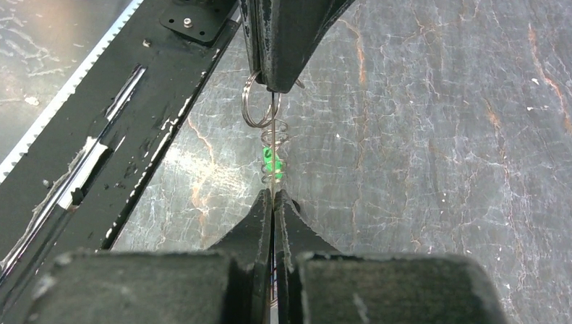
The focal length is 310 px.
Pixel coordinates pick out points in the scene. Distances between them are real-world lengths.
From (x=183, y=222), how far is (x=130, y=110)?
0.14m

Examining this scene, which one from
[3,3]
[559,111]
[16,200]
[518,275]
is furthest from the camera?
[559,111]

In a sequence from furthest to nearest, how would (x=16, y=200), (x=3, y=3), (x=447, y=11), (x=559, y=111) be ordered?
(x=447, y=11)
(x=559, y=111)
(x=3, y=3)
(x=16, y=200)

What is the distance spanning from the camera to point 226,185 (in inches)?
12.39

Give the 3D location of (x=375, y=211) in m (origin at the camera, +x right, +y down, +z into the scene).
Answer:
(0.092, 0.051, 0.326)

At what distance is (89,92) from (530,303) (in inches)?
19.66

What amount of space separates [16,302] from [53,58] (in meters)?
0.25

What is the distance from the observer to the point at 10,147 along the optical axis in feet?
0.97

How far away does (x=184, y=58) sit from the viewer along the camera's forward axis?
1.168 feet

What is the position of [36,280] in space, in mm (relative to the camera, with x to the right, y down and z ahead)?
(-216, 102, 263)

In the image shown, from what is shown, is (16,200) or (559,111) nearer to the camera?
(16,200)

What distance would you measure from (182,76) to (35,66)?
15.7cm

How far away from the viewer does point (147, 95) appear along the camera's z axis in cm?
33.5

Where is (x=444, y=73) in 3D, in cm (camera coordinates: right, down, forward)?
(20.1, -11.3, 40.1)

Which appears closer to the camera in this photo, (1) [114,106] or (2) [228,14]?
(1) [114,106]

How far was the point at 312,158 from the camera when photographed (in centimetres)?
33.7

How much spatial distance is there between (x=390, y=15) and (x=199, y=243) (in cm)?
37.8

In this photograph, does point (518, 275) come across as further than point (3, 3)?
No

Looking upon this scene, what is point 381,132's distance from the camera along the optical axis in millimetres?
359

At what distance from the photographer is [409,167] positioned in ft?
1.14

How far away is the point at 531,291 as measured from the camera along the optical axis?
0.32 metres

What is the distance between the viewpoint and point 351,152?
0.34 metres

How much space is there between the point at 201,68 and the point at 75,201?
190 millimetres
